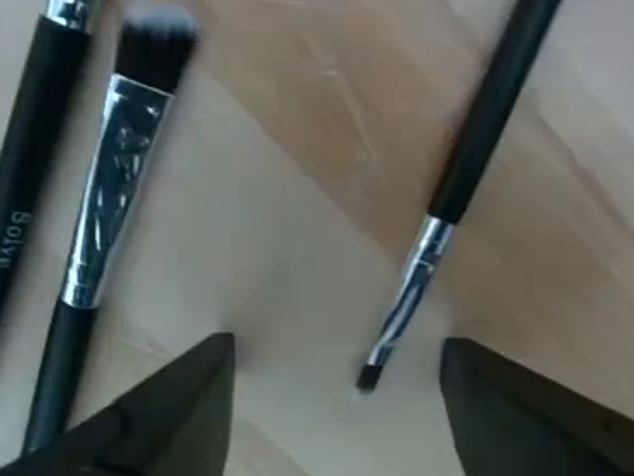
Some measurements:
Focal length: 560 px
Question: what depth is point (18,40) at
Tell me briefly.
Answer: Its depth is about 98 millimeters.

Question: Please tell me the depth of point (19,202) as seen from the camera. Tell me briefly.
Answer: Maybe 100 millimeters.

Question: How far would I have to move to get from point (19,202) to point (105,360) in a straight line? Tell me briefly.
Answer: 37 millimeters

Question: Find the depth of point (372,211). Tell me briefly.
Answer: Point (372,211) sits about 108 millimeters away.

